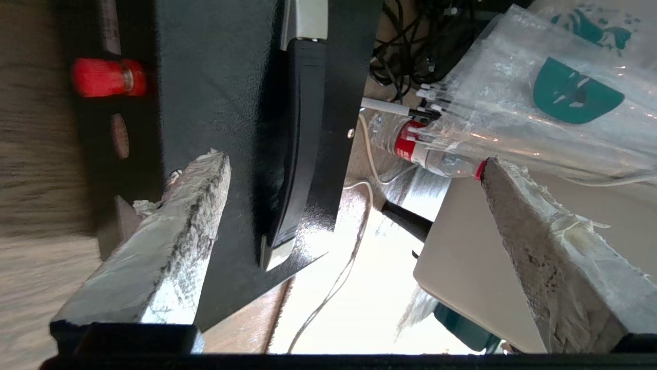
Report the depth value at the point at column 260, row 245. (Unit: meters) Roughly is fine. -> 0.28m
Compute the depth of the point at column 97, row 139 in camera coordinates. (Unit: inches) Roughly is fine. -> 10in
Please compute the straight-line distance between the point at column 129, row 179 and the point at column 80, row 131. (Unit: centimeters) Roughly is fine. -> 10cm
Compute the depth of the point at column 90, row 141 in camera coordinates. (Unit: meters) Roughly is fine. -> 0.26m
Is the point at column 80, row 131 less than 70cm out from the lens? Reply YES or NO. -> YES
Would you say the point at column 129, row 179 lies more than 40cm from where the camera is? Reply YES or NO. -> NO
